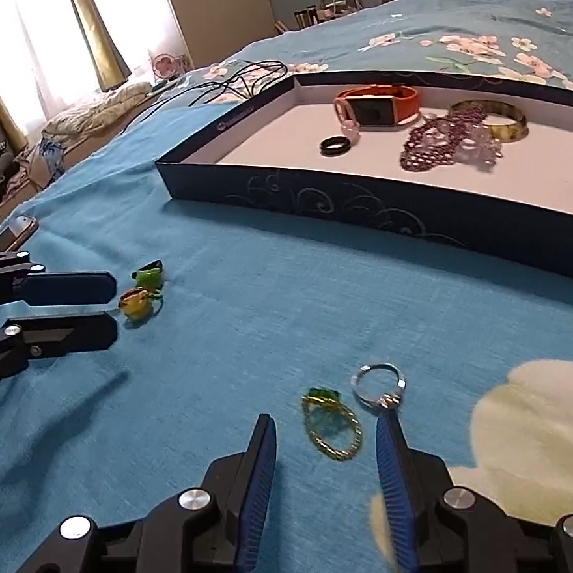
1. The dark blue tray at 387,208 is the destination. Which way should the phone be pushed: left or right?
Right.
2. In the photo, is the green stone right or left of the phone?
Right.
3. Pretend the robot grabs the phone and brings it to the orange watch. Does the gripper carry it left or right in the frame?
Right.
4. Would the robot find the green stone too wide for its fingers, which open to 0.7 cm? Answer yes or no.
Yes.
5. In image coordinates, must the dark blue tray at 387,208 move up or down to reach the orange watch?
Up.
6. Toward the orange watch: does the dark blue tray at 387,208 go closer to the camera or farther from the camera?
Farther.
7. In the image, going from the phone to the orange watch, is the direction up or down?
Up.
